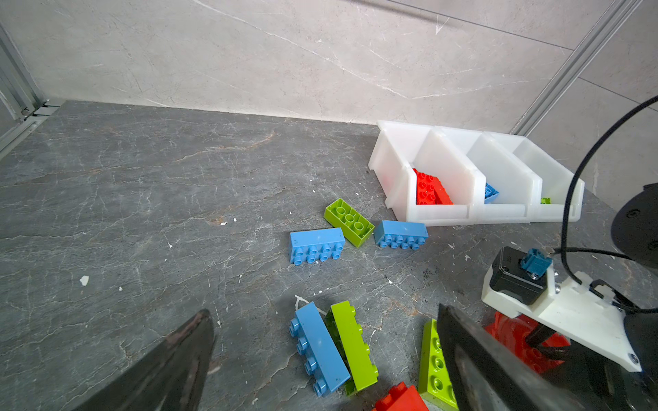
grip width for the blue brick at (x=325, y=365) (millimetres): 27
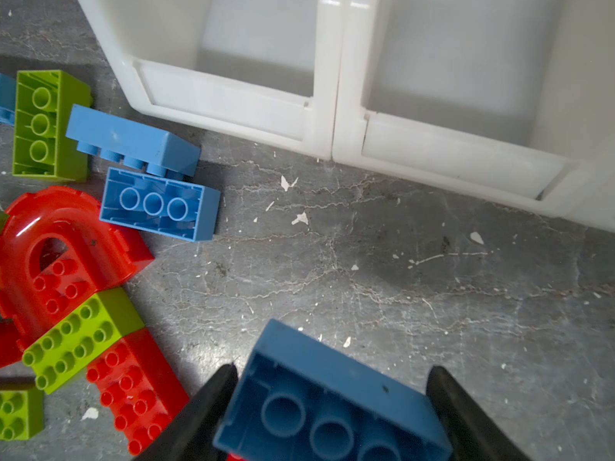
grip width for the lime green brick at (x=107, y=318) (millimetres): 30
